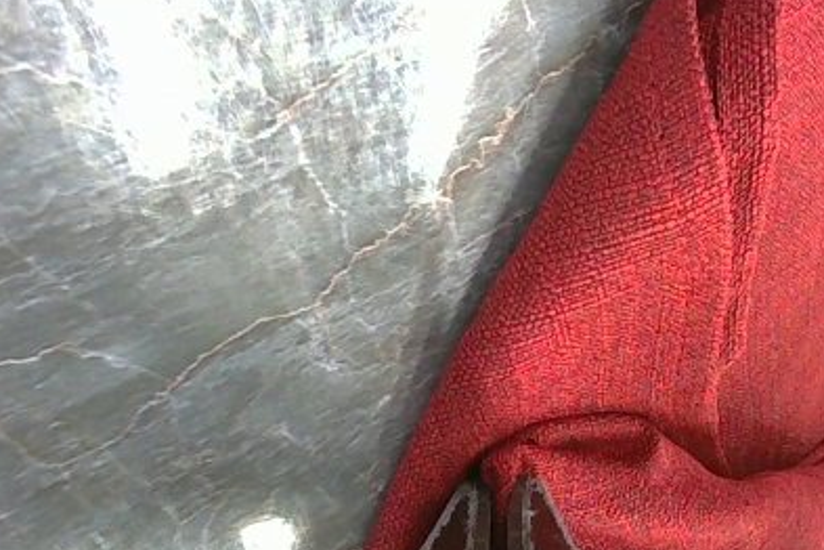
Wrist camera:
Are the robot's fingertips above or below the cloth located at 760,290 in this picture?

below

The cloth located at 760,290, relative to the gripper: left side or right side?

right

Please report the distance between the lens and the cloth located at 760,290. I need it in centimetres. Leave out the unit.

18.4

